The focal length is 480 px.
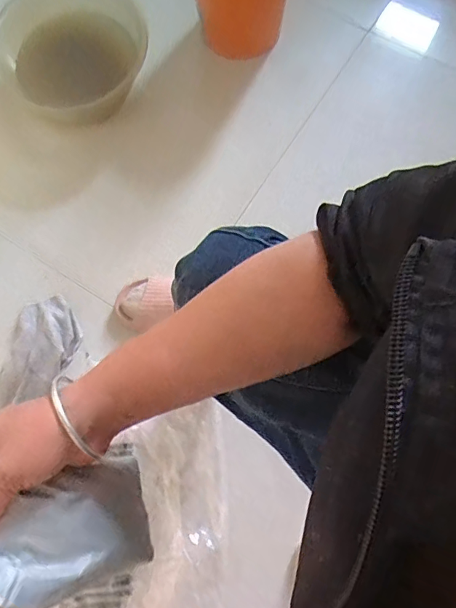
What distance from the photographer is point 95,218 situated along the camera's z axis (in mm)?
920

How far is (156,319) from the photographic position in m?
0.804

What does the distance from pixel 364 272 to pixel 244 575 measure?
23.54 inches

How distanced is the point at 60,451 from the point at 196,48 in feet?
3.205

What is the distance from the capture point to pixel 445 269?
145mm

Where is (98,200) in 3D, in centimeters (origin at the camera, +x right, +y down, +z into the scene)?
(-25.0, -20.2, 93.1)

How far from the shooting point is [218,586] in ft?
2.337

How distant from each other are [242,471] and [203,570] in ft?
0.465

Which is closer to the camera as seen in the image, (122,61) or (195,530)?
(195,530)

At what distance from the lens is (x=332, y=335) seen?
31.9cm

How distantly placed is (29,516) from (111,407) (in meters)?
0.083

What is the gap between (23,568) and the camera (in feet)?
1.010

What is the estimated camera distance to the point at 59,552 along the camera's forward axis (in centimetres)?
32.1

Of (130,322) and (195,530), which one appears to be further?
(130,322)

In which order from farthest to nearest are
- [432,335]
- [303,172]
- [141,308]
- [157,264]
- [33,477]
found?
[303,172] > [157,264] > [141,308] > [33,477] > [432,335]

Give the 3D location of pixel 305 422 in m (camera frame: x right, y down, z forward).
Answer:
(0.062, 0.094, 0.394)

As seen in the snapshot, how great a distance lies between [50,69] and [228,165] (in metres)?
0.429

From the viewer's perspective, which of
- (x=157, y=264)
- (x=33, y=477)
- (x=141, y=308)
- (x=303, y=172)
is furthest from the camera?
(x=303, y=172)

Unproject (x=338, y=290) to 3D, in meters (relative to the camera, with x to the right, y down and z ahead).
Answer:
(0.069, -0.009, 0.302)

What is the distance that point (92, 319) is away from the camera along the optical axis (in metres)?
0.835

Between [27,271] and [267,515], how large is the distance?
0.585m

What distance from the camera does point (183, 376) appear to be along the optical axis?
1.066 ft
